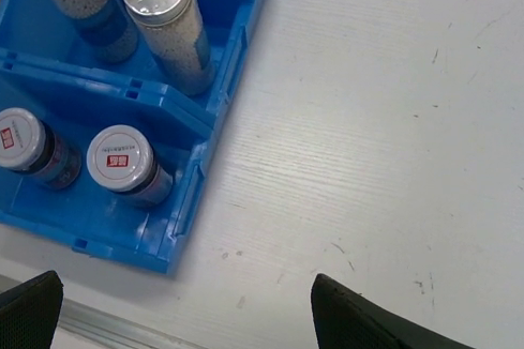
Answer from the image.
**Question:** Is the metal rail seen at (182, 346) inside 23 centimeters of the manipulator's finger tips? Write 1 for yes and 0 for no.
**Answer:** 0

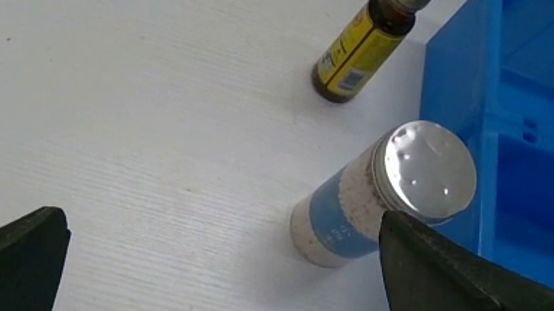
**Question:** Is the amber bottle seen at (366, 46) inside 15 centimeters of the manipulator's finger tips? Write 1 for yes and 0 for no.
**Answer:** 0

